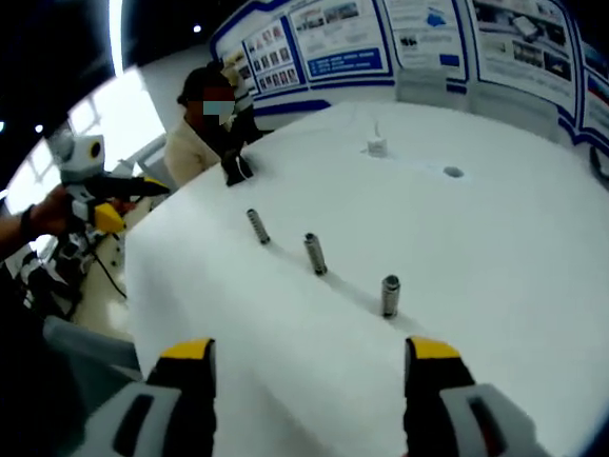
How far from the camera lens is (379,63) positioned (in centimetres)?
162.8

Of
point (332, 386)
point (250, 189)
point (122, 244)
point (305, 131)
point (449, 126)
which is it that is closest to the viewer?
point (332, 386)

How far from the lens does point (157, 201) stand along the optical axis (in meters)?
1.99

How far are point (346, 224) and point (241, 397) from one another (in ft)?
0.83

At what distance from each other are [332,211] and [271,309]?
0.18 meters

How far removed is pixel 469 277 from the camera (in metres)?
0.19

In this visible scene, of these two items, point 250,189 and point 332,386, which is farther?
point 250,189

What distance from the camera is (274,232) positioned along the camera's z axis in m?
0.34

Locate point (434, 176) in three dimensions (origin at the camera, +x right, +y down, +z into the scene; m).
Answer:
(0.234, -0.097, 0.343)

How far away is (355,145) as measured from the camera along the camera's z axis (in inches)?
20.27

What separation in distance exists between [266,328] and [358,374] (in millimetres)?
109

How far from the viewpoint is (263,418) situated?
0.14 m

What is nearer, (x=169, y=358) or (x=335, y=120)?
(x=169, y=358)

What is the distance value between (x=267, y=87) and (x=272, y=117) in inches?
21.75

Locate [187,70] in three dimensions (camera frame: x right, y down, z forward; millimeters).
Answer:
(-2284, -3087, 3003)

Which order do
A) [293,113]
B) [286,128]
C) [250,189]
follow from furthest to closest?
[293,113]
[286,128]
[250,189]

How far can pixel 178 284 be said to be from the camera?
306 mm

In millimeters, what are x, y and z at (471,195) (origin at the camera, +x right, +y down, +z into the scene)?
(271, -58, 283)

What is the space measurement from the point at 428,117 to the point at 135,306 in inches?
37.68

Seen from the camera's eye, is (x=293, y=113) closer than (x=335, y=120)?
No

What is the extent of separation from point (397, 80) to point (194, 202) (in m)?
1.83

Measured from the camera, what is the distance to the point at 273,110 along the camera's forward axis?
10.607 feet

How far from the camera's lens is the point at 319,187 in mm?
403
